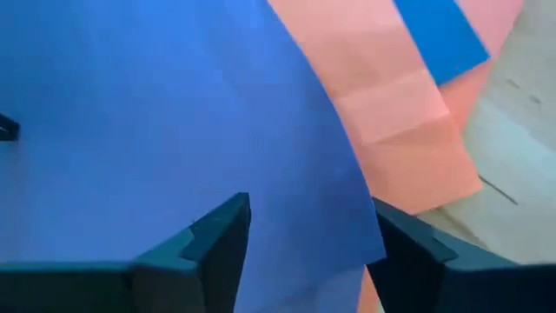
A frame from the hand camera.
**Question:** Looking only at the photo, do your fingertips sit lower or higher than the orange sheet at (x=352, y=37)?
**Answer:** The fingertips are lower in the photo.

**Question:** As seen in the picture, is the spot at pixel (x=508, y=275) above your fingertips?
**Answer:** No.

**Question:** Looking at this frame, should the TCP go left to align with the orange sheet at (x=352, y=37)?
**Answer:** no

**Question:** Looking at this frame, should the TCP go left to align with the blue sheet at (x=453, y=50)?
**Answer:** no

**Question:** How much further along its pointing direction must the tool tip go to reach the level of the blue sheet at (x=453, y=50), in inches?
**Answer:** About 0.7 in.

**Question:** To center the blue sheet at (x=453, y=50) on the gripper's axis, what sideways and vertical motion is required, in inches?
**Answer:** The sideways and vertical offset from the gripper's axis to the blue sheet at (x=453, y=50) is 2.2 in to the right and 2.2 in up.

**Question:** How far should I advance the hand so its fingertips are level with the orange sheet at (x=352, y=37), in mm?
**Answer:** 33 mm in the pointing direction.

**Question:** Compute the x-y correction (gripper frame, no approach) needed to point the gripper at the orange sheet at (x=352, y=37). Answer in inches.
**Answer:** Go 0.8 in to the right and 2.4 in up.

